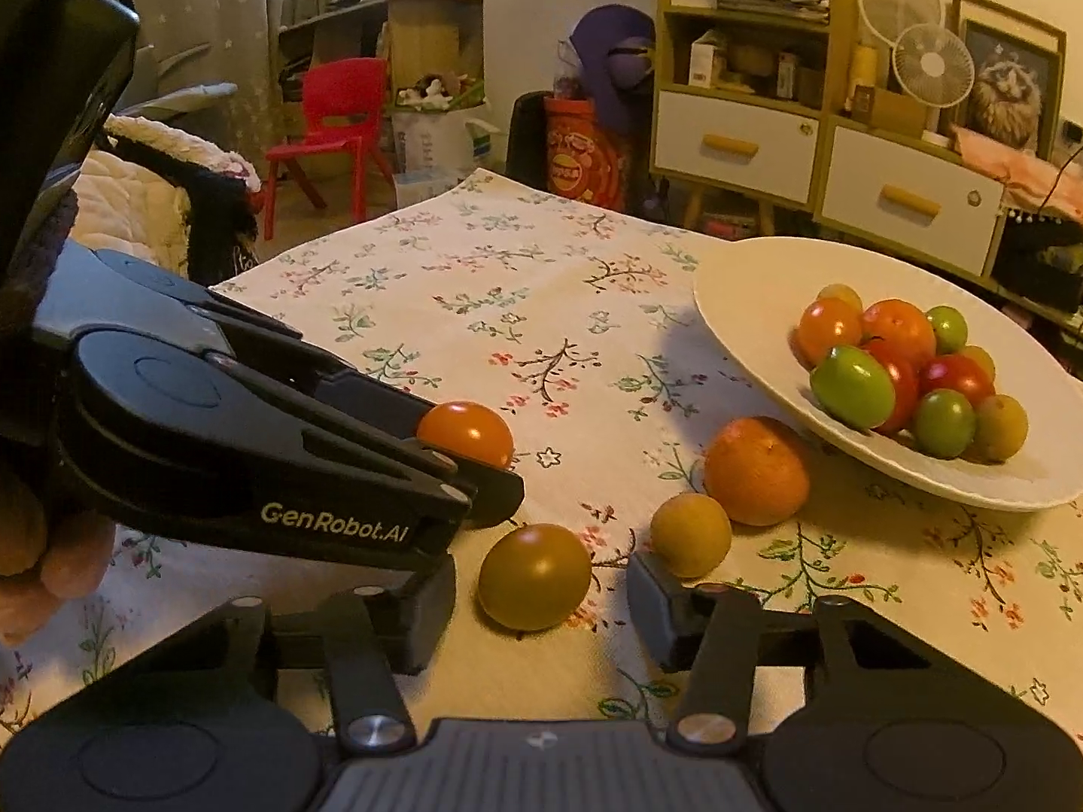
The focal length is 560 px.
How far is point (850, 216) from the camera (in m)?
0.94
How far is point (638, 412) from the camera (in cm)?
23.1
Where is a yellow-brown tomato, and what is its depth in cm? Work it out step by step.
Location: (535, 576)
Edge pixels: (493, 624), (574, 532)
Size in pixels = √((574 − 493)² + (624 − 532)²) = 123 px
Real size ≈ 3.4 cm
Distance = focal length × real size ÷ size in pixels = 560 × 3.4 ÷ 123 = 15.5 cm
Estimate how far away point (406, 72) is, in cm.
146.7
